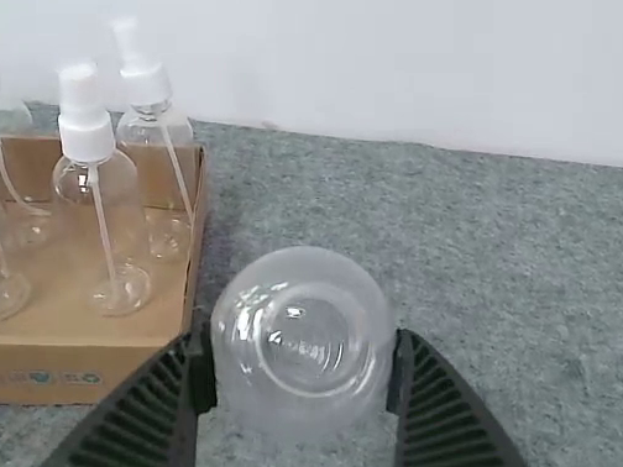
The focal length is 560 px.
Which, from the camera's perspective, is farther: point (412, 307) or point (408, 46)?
point (408, 46)

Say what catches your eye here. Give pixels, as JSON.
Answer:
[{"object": "clear bottle", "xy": [302, 342]}]

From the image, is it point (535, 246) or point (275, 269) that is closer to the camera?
point (275, 269)

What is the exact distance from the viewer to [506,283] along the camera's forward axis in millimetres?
359

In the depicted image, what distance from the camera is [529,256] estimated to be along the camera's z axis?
380mm

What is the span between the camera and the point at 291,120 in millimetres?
468

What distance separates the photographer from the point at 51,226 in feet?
1.180

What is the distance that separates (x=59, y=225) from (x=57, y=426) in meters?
0.142

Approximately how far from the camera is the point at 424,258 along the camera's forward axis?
0.370 metres

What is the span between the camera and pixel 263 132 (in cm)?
46.4

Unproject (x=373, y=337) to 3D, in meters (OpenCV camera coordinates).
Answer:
(0.014, 0.024, 0.129)

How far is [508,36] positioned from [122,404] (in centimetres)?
39.8

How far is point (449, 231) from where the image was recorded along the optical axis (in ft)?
1.284

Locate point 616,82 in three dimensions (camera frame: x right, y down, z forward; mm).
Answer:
(230, -114, 424)

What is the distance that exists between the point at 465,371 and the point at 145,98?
0.736ft

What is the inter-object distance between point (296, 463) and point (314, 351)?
16.1 cm

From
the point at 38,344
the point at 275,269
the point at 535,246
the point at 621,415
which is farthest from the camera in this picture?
the point at 535,246

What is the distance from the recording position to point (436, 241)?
15.08 inches
